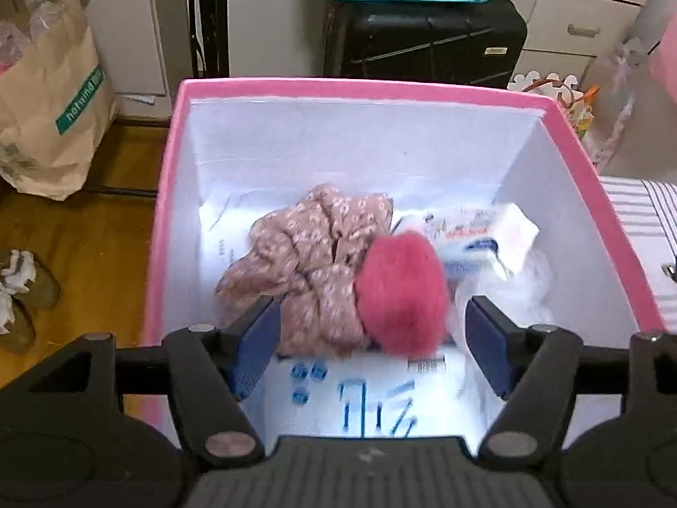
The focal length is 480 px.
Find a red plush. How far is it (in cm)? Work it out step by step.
Pixel: (400, 283)
Endpoints: (397, 235), (407, 356)
Span in pixels = √((407 - 397)² + (356 - 235)²) = 121 px
Real span ≈ 6.1 cm
Depth = focal length · real span / span in pixels = 480 · 6.1 / 121 = 24.2 cm
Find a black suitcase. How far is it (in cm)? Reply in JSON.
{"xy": [371, 38], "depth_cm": 73.8}
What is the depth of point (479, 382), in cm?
23.6
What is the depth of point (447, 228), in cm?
26.4
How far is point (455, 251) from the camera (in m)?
0.244
